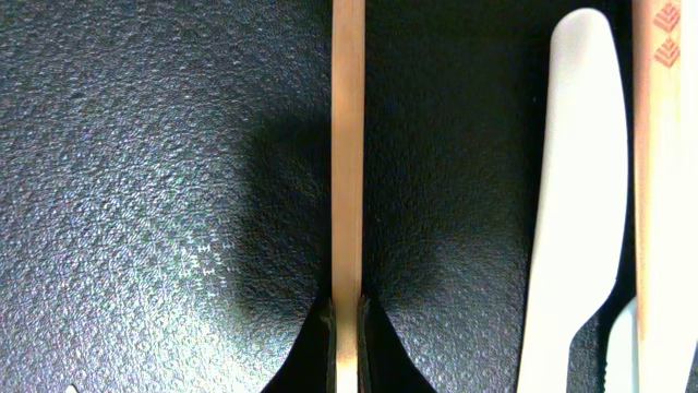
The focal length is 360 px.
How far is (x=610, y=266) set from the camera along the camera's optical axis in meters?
0.096

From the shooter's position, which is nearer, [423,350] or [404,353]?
[404,353]

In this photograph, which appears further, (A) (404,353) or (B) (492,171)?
(B) (492,171)

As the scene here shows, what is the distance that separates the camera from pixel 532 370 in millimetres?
102

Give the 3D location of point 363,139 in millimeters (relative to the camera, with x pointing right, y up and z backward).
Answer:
(5, 14, -90)

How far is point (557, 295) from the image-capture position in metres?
0.097

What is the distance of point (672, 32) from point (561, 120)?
0.031 metres

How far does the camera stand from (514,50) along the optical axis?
8.6cm

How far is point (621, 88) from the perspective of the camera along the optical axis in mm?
87

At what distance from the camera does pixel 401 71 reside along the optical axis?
87mm

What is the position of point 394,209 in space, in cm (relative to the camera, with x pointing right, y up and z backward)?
(1.3, -0.4, -9.4)

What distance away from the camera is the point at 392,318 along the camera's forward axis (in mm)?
100

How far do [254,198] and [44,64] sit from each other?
0.058m

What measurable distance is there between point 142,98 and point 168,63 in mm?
11

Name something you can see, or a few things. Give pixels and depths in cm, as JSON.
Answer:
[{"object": "wooden chopstick", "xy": [348, 131], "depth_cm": 8.8}, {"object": "round black tray", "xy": [142, 165], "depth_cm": 8.9}, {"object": "pale spoon", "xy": [574, 198], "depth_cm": 9.2}]

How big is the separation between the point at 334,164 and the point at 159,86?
46 mm

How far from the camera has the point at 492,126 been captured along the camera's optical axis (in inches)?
3.55
